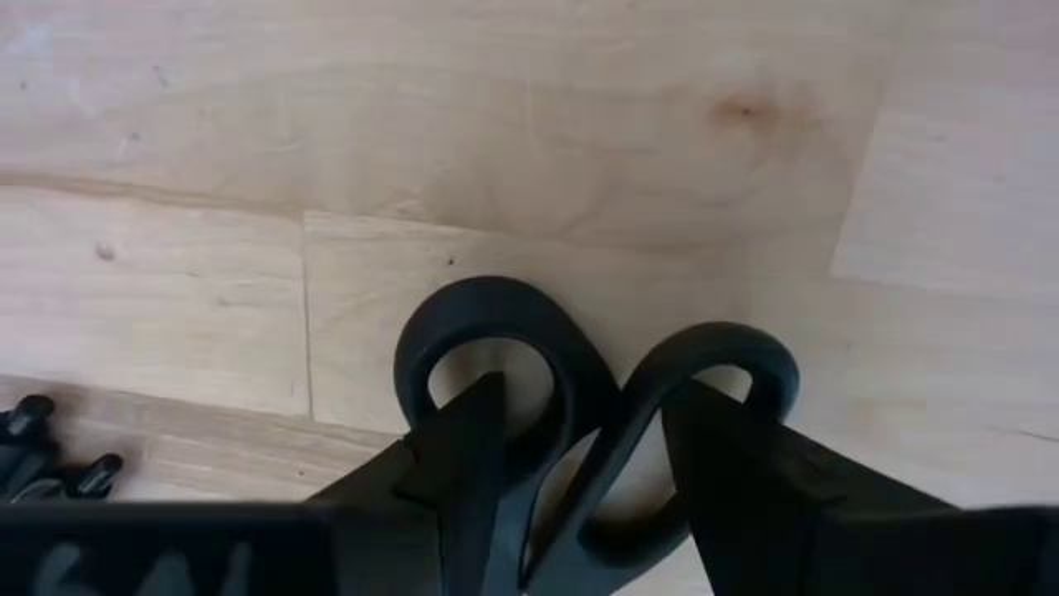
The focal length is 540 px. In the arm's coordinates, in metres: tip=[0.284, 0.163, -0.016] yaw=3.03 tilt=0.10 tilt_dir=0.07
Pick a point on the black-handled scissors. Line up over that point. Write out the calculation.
Black-handled scissors: pixel (589, 555)
Where the gripper would land: (583, 390)
Error right in the picture ≈ 0.003 m
Error up in the picture ≈ -0.029 m
Picture right, in the arm's axes = (cos(yaw), sin(yaw)) = (cos(3.03), sin(3.03)) = (-0.994, 0.111)
Picture up, in the arm's axes = (-sin(yaw), cos(yaw)) = (-0.111, -0.994)
Move = error right · picture right + error up · picture up = 0.003 · (-0.994, 0.111) + (-0.029) · (-0.111, -0.994) = (0.000, 0.029) m
Goal = tip + move = (0.284, 0.163) + (0.000, 0.029) = (0.284, 0.192) m
Distance to move = √(0.000² + 0.029²) = 0.029 m
Lined up before moving (within 0.02 m)? 0.029 ≥ 0.02, so no
